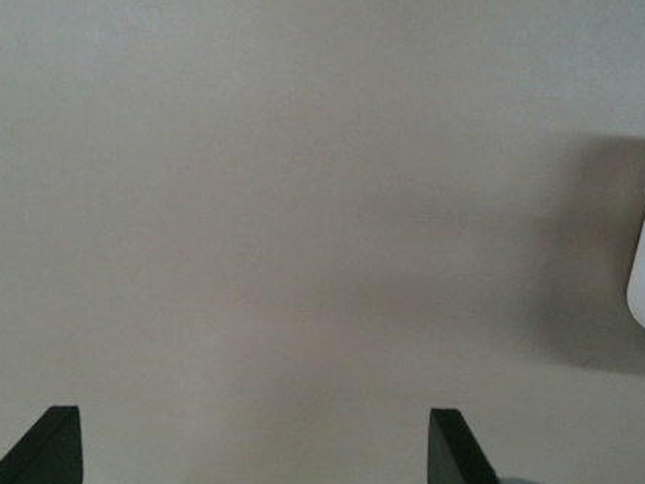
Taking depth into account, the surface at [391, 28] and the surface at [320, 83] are 0.088 metres apart.
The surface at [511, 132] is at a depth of 0.617 metres.
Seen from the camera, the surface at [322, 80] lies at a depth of 0.596 metres.
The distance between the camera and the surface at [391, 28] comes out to 0.587 metres.
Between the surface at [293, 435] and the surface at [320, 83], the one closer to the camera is the surface at [320, 83].
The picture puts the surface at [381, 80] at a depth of 0.599 metres.
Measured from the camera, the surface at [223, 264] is 0.638 metres away.
